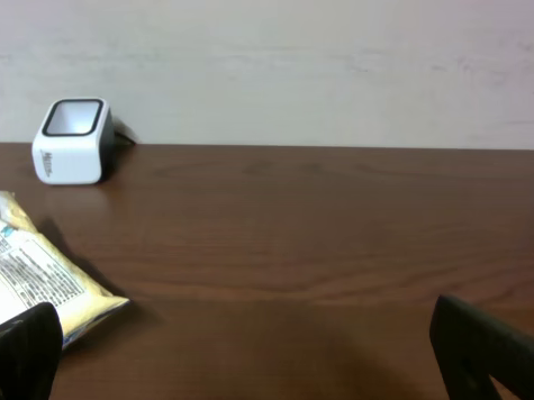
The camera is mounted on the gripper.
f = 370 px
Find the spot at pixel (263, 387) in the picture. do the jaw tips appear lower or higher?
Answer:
higher
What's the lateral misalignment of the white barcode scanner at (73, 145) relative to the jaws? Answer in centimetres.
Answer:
left 21.4 centimetres
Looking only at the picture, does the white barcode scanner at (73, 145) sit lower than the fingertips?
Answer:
no
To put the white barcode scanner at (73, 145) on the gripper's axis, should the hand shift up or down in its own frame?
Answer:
down
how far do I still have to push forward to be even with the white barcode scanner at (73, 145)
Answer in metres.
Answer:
0.381 metres
